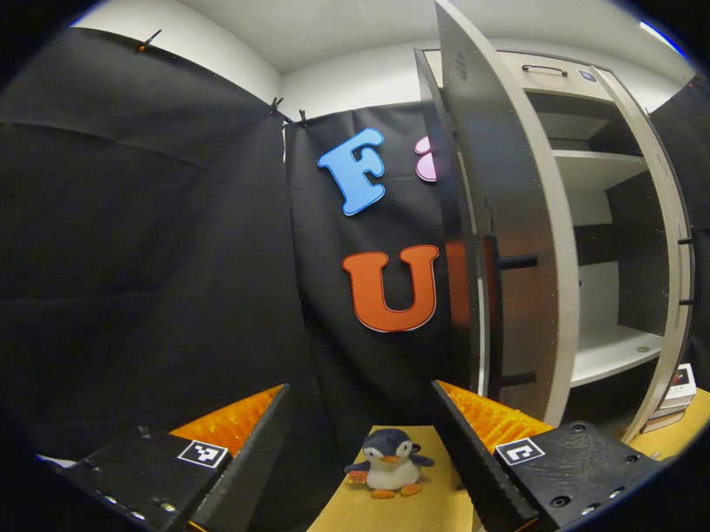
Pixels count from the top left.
Question: depth of the spot at [443, 366]
Answer: approximately 36.8 in

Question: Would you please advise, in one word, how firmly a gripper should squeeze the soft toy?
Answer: Gently

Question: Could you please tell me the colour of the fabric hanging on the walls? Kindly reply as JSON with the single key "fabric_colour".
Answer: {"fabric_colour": "black"}

Question: At what distance from the camera does the toy penguin at [387, 474] appear?
Answer: approximately 18.7 in

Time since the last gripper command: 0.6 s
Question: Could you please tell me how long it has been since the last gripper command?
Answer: It has been 0.6 s.

Question: Length of the straight line joining the spot at [300, 301] and the toy penguin at [387, 474]?
Answer: approximately 29.1 in

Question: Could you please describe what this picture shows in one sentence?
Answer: A gripper with black and orange fingers faces a plush penguin on a yellowish wooden surface, with an open cabinet to the right and colourful letters on a black fabric backdrop.

